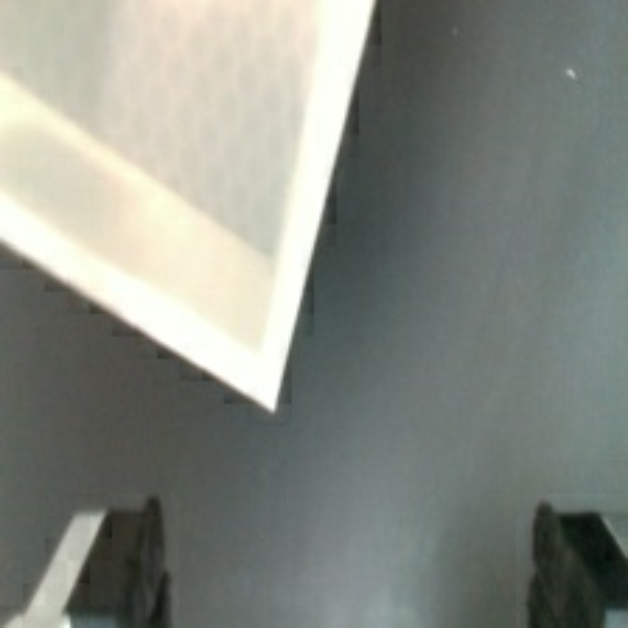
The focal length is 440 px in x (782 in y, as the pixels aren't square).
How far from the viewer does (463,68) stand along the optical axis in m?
0.120

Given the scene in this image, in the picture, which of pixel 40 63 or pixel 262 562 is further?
pixel 262 562

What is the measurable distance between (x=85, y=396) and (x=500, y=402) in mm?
128

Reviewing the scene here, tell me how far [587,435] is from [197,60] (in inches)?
5.28

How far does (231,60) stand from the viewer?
0.387 feet

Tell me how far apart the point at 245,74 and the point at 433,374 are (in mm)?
74

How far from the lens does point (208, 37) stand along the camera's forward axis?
11.7 cm

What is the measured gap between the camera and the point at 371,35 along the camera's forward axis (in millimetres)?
118

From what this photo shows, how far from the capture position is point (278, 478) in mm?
142

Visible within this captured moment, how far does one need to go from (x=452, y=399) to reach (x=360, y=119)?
57mm

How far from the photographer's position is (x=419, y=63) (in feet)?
0.391

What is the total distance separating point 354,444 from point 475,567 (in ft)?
0.162

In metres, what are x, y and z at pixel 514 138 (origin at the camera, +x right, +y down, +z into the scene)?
(0.054, -0.027, 0.123)

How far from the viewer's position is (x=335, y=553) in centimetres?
14.8

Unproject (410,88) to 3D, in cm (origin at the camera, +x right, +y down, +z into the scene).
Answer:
(2.5, -3.4, 12.0)

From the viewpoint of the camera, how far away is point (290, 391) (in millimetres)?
136

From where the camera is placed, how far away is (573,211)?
0.418 ft

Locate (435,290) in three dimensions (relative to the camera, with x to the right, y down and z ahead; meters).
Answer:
(0.035, -0.003, 0.131)

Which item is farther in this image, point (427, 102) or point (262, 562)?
point (262, 562)

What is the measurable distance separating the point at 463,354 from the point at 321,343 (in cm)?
4.4
